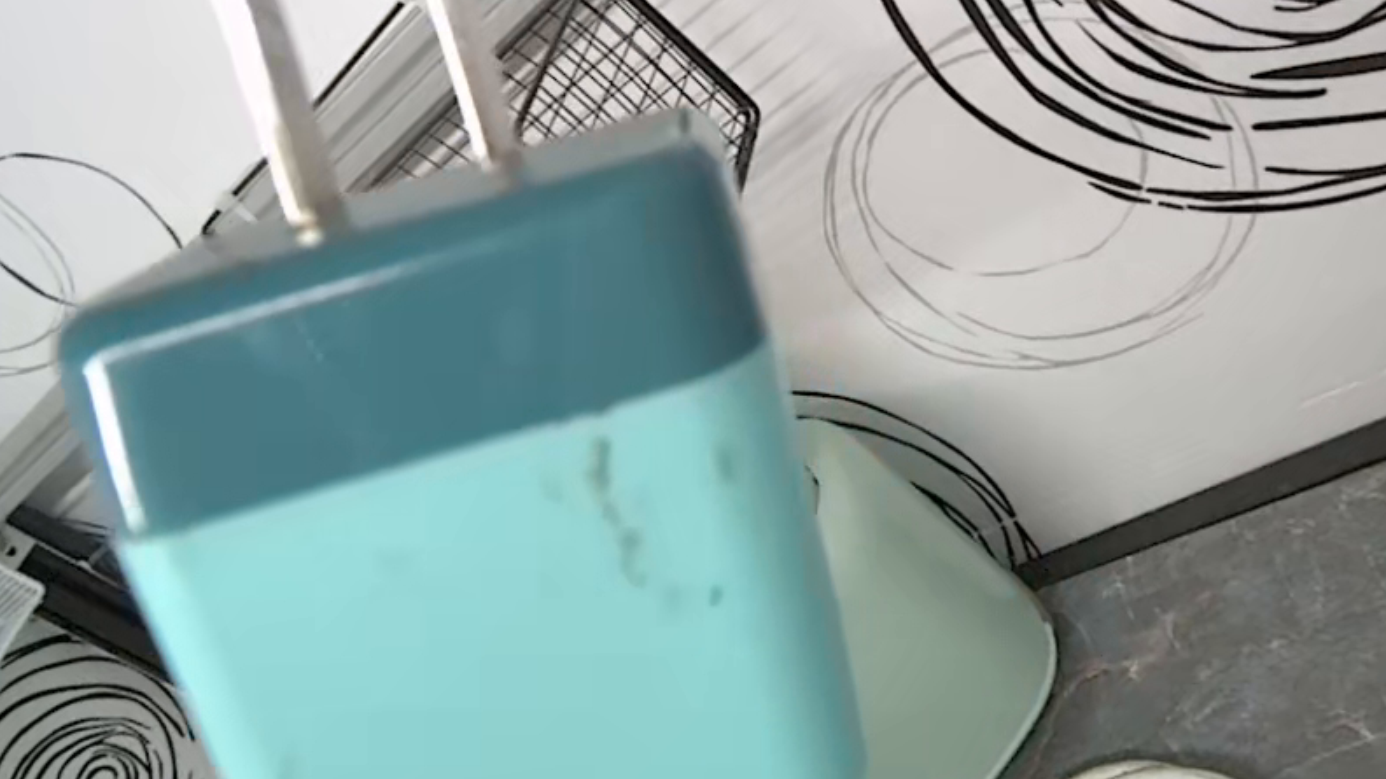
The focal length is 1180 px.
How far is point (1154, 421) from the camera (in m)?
0.615
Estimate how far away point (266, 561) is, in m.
0.067
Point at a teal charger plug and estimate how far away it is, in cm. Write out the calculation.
Pixel: (436, 412)
Opposite edges: (118, 523), (769, 338)
Size in the image = √((769 - 118)² + (523 - 338)²) = 677 px
Actual size ≈ 3.8 cm
Distance = focal length · actual size / size in the image = 1180 · 3.8 / 677 = 6.6 cm
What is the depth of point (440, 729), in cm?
7.0
